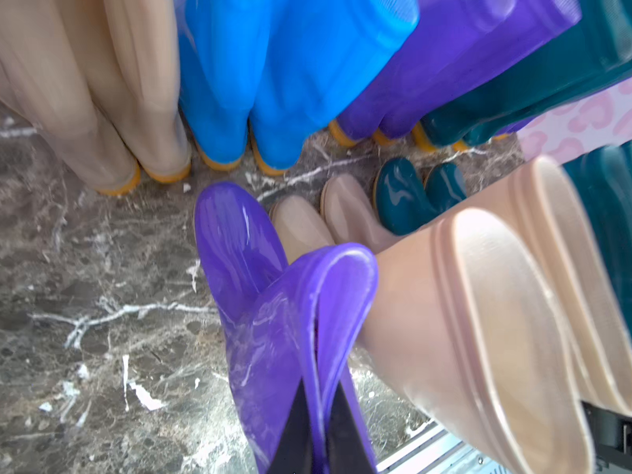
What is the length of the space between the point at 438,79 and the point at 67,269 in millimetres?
503

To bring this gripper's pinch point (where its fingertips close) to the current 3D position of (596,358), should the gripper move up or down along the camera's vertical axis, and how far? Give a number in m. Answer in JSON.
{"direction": "down", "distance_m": 0.022}

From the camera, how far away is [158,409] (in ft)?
1.003

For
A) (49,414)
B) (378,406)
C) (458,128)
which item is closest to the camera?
(49,414)

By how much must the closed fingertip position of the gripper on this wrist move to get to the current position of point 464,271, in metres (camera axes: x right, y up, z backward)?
(0.079, 0.033, -0.047)

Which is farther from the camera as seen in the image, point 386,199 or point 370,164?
point 370,164

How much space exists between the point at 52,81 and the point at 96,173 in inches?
5.54

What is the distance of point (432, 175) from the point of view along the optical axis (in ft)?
1.616

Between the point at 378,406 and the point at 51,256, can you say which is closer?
the point at 51,256

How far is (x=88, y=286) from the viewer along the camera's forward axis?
1.001ft

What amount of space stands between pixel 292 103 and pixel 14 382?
0.387 m

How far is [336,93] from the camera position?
0.733 feet

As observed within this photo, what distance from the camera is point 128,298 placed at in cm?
31.6

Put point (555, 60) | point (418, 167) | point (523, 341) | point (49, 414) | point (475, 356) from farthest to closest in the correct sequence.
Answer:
1. point (418, 167)
2. point (555, 60)
3. point (49, 414)
4. point (523, 341)
5. point (475, 356)

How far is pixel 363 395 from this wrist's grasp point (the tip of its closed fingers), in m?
0.347

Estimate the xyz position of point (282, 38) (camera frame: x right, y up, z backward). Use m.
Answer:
(-0.029, 0.164, -0.232)

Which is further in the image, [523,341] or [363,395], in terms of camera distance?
[363,395]

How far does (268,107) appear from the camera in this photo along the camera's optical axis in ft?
1.002

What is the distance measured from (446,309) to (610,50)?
337mm

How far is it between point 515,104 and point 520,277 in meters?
0.320

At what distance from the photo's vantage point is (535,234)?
178mm

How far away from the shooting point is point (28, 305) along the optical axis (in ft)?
0.934

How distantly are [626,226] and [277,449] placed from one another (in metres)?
0.301

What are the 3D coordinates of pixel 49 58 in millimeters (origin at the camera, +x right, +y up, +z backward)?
(-137, 87, -137)

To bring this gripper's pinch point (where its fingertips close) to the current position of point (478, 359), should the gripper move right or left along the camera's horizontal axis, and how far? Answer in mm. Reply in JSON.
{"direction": "right", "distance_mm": 84}

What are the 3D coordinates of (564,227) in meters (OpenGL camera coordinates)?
(0.186, 0.007, -0.197)

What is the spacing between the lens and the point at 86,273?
307 mm
